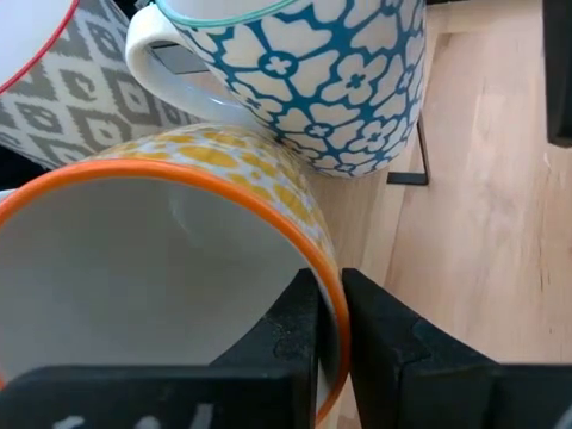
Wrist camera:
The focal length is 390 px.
sensor-to-point at x=458, y=106 distance:
13.8 inches
sensor-to-blue-flowered mug at x=311, y=84 distance:
4.8 inches
sensor-to-point at x=234, y=75 distance:
4.7 inches
